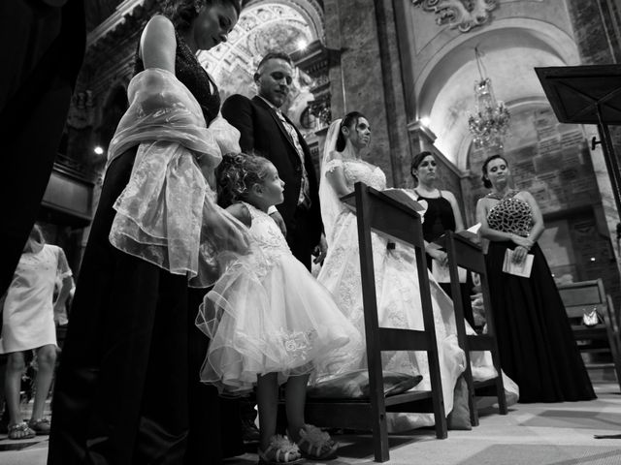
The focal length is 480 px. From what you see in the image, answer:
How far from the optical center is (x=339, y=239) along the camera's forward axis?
2992 mm

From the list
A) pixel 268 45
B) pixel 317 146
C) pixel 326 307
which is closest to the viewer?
pixel 326 307

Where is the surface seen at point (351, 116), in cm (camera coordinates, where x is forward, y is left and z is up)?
(341, -30, 83)

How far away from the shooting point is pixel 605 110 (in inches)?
94.3

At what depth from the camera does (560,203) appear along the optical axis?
29.7 ft

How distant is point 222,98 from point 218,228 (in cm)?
1133

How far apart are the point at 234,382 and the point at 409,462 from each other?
0.72 meters

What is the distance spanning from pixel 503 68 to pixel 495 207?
16.2 feet

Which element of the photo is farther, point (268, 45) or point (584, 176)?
point (268, 45)

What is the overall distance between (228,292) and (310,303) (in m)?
0.31

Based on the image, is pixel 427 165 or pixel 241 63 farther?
pixel 241 63

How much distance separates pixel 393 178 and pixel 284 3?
5.49 meters

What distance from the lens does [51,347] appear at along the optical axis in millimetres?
3857

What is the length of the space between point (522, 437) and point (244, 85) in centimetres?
1162

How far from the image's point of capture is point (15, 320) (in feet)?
12.1

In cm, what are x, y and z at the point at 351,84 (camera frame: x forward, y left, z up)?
(746, -65, 232)

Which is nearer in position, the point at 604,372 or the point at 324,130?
the point at 604,372

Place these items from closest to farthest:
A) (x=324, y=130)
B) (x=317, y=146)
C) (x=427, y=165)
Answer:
(x=427, y=165) < (x=324, y=130) < (x=317, y=146)

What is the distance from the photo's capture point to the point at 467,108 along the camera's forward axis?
29.3 feet

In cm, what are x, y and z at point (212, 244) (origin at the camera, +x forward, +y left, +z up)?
(162, 33, -4)

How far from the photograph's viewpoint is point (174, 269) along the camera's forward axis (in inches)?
53.1

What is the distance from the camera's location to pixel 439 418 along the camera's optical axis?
2.21 metres

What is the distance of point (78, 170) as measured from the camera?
12.7 meters
